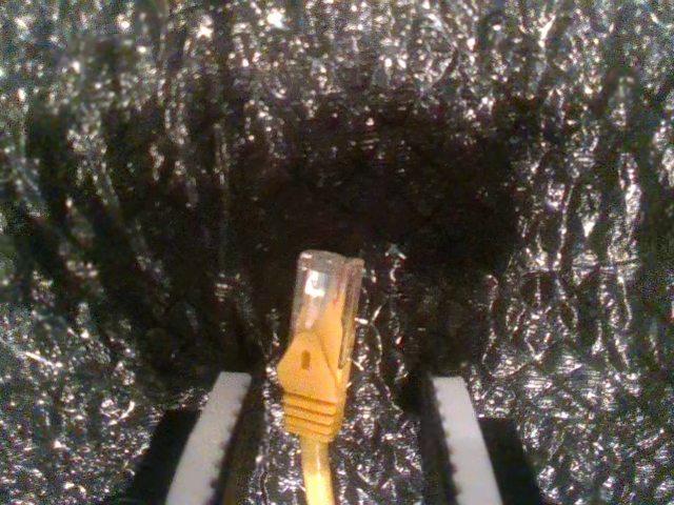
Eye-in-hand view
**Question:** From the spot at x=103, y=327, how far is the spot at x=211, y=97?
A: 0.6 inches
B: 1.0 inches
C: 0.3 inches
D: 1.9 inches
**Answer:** D

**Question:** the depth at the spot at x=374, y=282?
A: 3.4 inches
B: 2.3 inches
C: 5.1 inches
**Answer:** C

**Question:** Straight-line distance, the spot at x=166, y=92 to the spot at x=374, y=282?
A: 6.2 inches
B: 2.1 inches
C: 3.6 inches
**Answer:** B

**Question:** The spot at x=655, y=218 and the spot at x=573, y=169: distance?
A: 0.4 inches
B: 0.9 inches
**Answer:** B

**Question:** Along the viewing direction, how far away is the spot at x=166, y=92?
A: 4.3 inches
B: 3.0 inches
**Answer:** A

